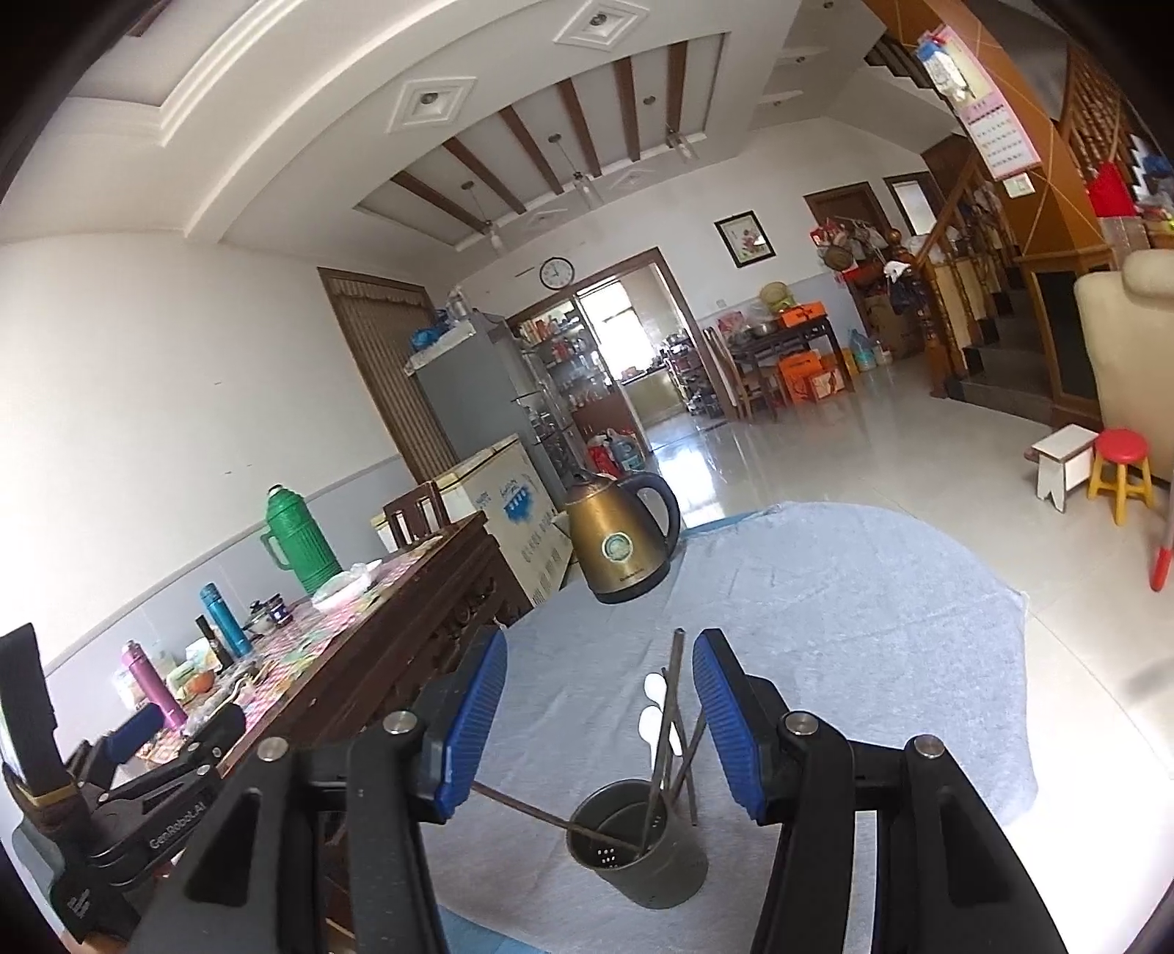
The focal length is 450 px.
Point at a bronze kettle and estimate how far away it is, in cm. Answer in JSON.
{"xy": [621, 548], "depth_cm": 75.7}
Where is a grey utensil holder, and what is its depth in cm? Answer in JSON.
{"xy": [666, 875], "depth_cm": 24.1}
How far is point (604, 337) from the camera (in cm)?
458.4
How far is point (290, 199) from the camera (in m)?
1.480
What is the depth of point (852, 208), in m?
3.434
